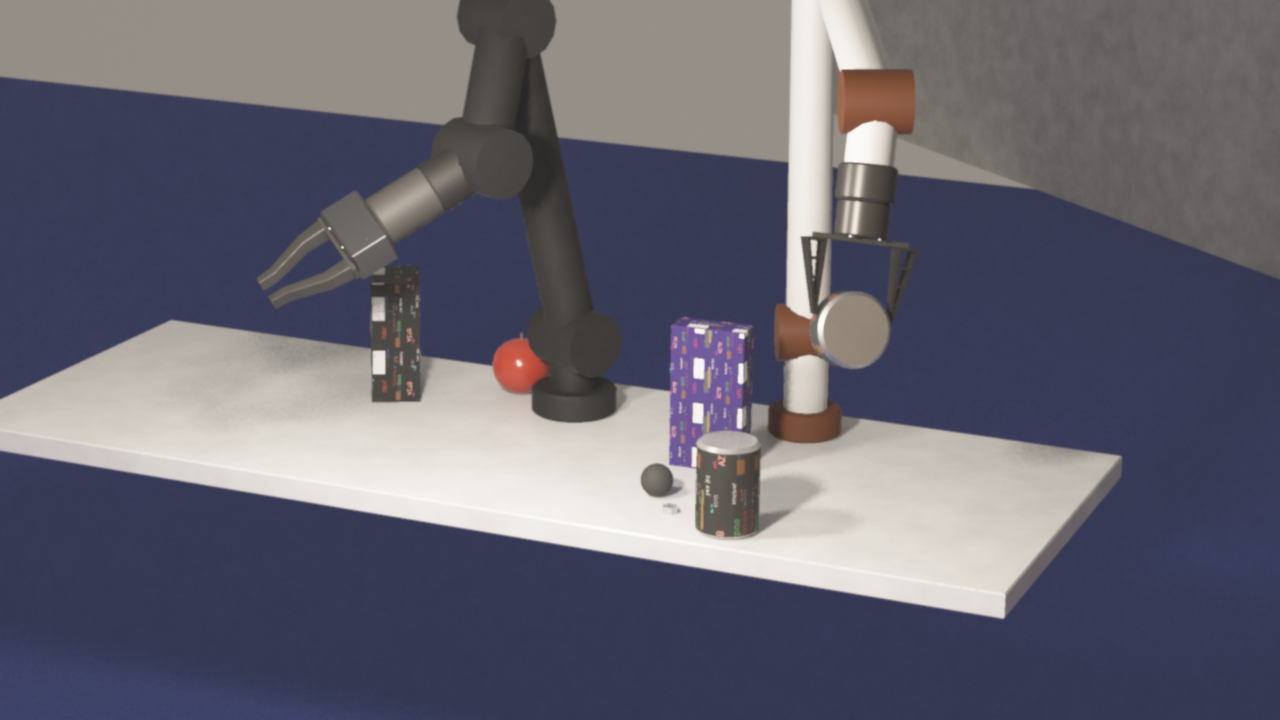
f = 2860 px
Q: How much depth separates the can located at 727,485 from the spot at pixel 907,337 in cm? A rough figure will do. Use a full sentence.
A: The front-to-back separation from the can located at 727,485 back to the spot at pixel 907,337 is 333 cm.
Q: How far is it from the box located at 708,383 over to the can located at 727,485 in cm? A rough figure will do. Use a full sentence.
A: Measured in 3D, the distance from the box located at 708,383 to the can located at 727,485 is 25 cm.
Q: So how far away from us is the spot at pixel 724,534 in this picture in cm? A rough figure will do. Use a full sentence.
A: Relative to the camera, the spot at pixel 724,534 sits at a depth of 327 cm.
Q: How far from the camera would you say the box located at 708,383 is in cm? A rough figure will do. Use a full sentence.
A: The camera sees the box located at 708,383 at a depth of 348 cm.
